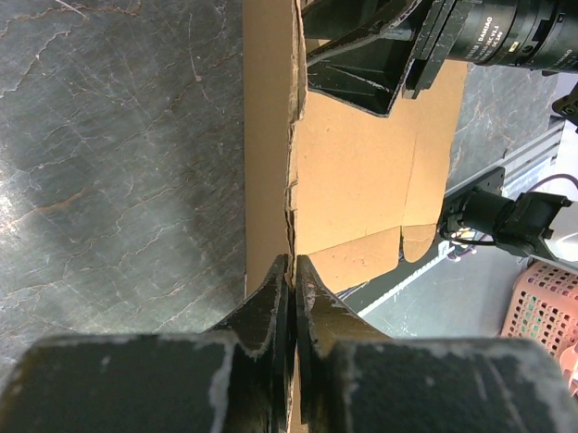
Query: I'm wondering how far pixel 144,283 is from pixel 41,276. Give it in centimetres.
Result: 7.7 cm
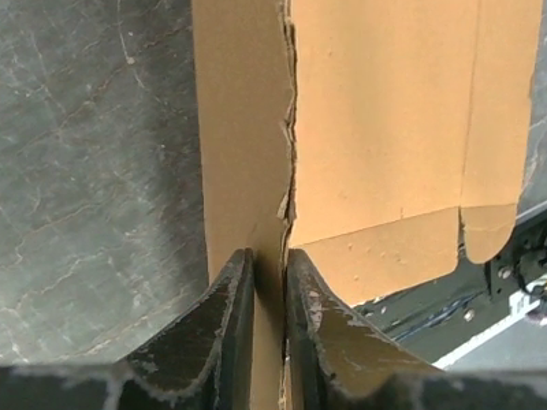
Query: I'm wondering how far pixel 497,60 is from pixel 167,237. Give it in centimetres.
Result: 31.8 cm
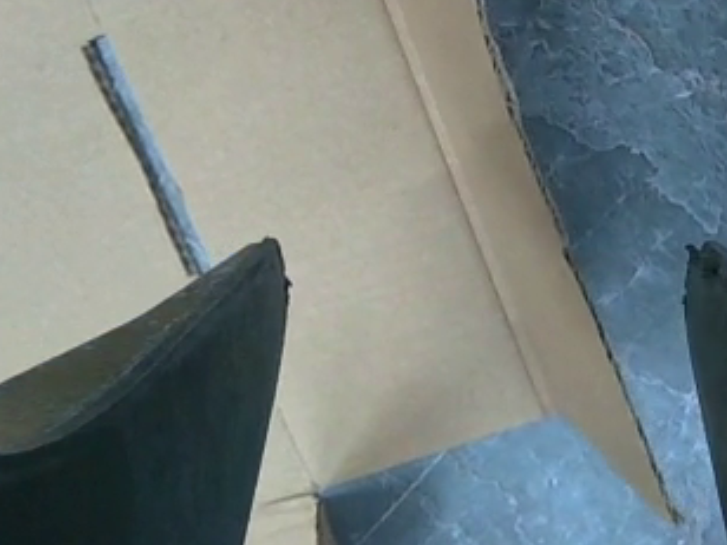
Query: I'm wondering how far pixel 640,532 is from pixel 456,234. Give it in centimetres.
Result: 9.0 cm
